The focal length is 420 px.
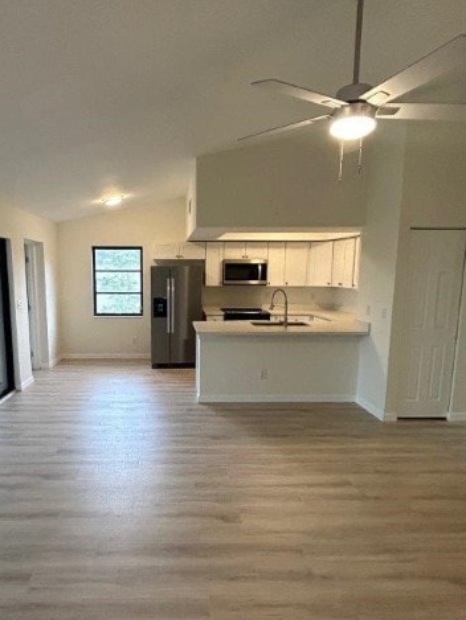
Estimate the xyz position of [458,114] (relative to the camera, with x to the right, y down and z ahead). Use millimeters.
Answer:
(1268, -1112, 2716)

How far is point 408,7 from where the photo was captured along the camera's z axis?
2.57 meters

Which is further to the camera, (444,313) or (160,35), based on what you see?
(444,313)

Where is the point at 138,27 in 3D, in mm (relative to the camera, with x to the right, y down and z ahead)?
(-461, -1320, 2015)

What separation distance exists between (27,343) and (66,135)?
3470mm

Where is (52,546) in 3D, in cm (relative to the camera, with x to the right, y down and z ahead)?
(-102, 135, 217)

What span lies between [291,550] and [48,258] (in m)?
5.71

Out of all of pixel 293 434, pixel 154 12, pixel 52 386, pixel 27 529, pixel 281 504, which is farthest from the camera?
pixel 52 386

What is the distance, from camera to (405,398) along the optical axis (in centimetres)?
469

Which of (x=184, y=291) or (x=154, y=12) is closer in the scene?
(x=154, y=12)

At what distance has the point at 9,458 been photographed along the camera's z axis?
3.22 meters

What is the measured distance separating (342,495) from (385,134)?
3639mm

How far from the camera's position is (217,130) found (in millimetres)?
3935

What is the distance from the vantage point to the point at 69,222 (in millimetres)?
7065

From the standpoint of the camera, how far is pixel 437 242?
456 cm

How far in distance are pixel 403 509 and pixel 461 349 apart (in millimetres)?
2316

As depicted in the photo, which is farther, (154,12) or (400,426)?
(400,426)

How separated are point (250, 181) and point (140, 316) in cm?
345

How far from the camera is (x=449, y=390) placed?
473 centimetres

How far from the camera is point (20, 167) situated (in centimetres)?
364

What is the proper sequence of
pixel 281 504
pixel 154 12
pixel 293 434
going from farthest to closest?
1. pixel 293 434
2. pixel 281 504
3. pixel 154 12

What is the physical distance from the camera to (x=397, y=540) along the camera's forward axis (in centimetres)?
254

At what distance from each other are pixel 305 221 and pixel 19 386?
418cm
